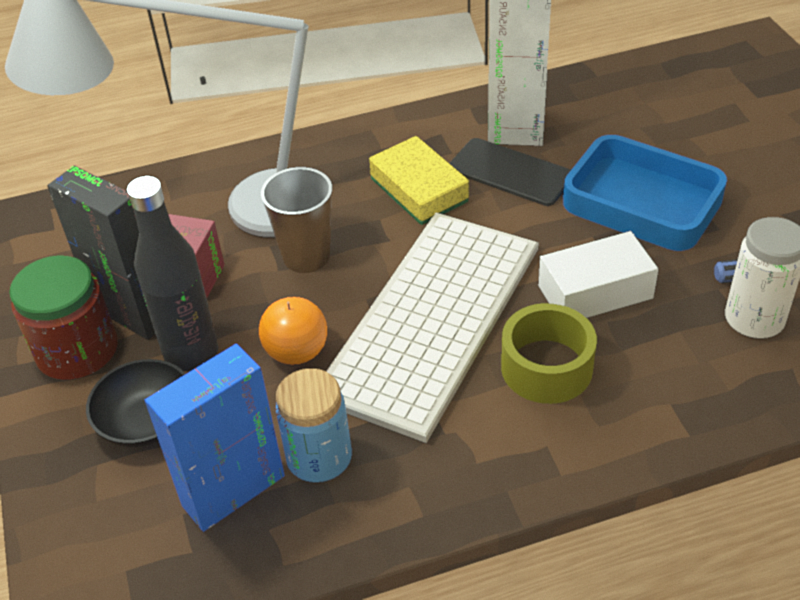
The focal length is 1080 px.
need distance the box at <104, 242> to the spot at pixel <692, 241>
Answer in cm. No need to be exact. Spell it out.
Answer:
Sixty-five centimetres.
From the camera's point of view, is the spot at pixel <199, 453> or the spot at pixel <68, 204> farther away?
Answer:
The spot at pixel <68, 204>.
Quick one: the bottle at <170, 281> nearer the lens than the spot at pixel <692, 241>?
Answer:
Yes.
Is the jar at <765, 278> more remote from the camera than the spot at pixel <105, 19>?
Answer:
No.
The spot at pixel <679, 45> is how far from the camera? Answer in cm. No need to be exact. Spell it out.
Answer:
One hundred fifty-two centimetres.
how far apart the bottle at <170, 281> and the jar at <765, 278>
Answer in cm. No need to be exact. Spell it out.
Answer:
Fifty-nine centimetres.
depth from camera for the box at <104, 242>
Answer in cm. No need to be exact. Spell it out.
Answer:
One hundred nine centimetres.
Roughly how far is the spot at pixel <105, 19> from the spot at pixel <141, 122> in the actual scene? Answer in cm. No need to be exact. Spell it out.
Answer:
Fifty-four centimetres.
